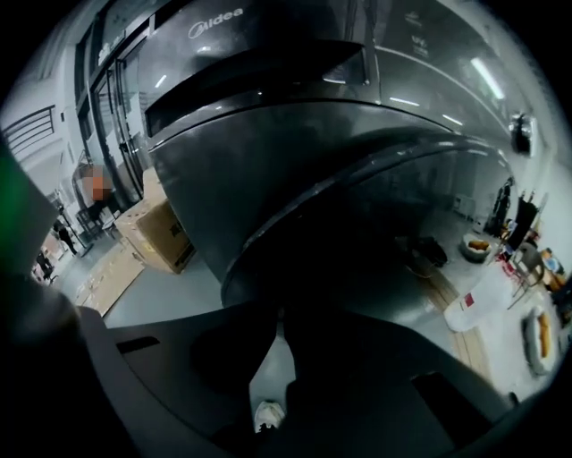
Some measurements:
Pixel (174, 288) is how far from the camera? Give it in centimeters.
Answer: I'd say 73.5 cm.
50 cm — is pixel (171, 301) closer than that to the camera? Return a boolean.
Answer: False
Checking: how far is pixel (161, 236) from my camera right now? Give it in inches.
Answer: Maybe 27.2 in.
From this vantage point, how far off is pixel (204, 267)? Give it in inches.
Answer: Its depth is about 34.9 in.
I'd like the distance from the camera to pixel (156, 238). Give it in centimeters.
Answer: Depth: 66.0 cm.
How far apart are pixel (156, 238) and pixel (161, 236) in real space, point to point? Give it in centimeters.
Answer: Approximately 3.4 cm.
